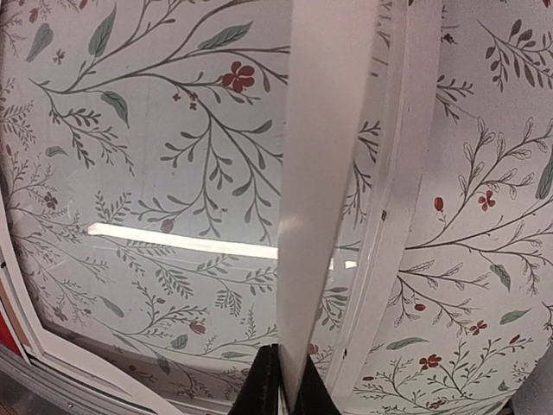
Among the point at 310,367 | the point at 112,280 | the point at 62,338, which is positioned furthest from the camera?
the point at 62,338

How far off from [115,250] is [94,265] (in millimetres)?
30

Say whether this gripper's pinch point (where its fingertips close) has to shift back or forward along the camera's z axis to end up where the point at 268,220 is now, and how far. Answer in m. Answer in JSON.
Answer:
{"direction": "forward", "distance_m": 0.066}

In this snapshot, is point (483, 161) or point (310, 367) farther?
point (483, 161)

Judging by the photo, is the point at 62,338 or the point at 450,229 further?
the point at 62,338

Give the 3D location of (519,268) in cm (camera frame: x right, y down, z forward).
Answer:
(16.7, 4.3, 15.4)

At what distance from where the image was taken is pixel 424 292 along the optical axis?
16.6 centimetres

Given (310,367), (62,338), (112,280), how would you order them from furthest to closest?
(62,338) > (112,280) > (310,367)

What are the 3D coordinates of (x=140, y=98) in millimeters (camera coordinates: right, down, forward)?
(-75, -58, 142)

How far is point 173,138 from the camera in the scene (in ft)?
0.49

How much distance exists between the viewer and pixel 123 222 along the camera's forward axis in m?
0.17

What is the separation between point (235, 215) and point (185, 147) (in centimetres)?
4.6

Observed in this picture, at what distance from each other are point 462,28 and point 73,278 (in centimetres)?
31.4

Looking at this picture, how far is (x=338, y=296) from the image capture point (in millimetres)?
172

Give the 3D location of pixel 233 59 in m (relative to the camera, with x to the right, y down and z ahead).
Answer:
(-0.022, -0.072, 0.132)

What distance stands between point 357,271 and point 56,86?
0.725ft

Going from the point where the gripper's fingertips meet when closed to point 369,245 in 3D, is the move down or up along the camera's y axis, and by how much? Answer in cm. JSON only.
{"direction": "up", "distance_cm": 3.1}

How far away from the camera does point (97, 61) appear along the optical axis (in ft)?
0.45

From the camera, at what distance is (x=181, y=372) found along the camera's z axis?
216 millimetres

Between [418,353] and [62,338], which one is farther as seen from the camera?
[62,338]

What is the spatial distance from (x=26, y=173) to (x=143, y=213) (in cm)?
11.4

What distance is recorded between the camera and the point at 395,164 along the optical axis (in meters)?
0.13

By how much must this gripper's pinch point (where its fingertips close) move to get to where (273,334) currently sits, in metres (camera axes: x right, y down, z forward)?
(-0.005, 0.035, 0.094)

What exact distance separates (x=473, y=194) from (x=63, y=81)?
0.26 m

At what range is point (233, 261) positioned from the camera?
0.560ft

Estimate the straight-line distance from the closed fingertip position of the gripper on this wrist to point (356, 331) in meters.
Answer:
0.09

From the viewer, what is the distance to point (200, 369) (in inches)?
8.32
